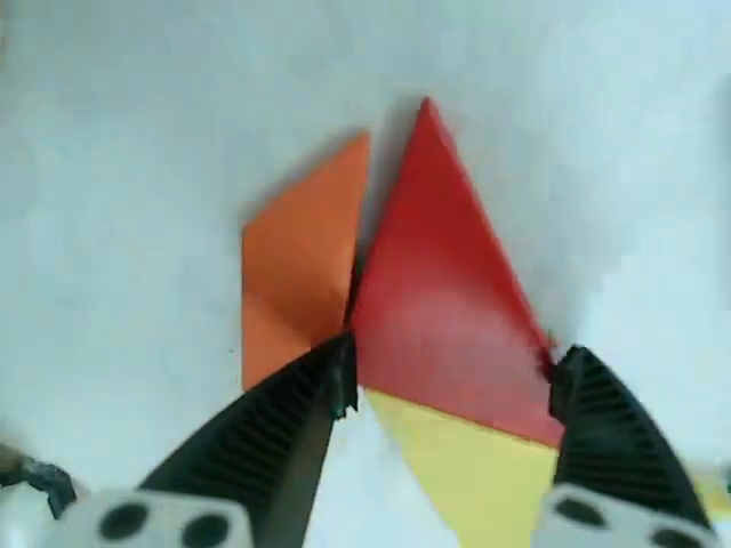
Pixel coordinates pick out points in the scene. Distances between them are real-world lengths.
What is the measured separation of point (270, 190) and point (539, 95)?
0.216 feet

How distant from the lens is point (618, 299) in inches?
5.30

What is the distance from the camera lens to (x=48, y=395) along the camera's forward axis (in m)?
0.173

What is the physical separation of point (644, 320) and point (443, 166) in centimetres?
6.9

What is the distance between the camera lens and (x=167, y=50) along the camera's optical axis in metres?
0.113

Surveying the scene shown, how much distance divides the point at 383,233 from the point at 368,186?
12 millimetres

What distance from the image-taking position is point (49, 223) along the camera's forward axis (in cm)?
13.9

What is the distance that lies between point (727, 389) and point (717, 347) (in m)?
0.016

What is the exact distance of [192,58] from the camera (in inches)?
4.48

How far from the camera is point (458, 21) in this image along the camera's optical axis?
0.348 feet

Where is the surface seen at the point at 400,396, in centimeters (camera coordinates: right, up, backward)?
(1.2, -3.7, -14.5)

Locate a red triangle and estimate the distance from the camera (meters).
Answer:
(450, 284), 0.127 meters

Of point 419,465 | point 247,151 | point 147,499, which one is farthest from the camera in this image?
point 419,465

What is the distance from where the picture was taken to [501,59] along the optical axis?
0.358ft

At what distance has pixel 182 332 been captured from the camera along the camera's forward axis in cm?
15.3

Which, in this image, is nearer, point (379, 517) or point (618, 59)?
point (618, 59)

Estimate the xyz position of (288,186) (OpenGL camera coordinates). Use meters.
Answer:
(-0.017, 0.020, -0.128)

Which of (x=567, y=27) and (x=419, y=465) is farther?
(x=419, y=465)
